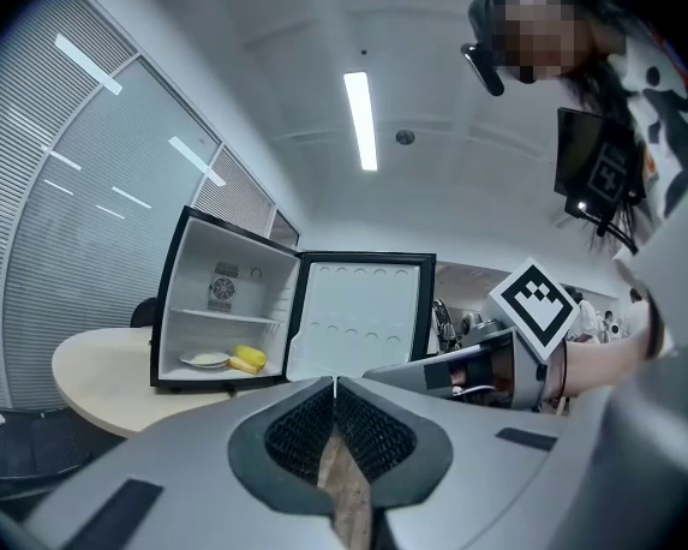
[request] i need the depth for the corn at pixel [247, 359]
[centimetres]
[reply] 48.5 centimetres
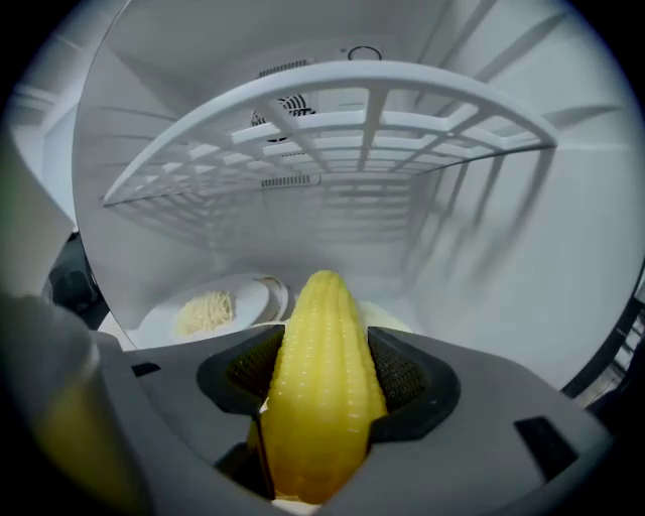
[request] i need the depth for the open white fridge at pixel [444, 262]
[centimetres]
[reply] 9.9 centimetres
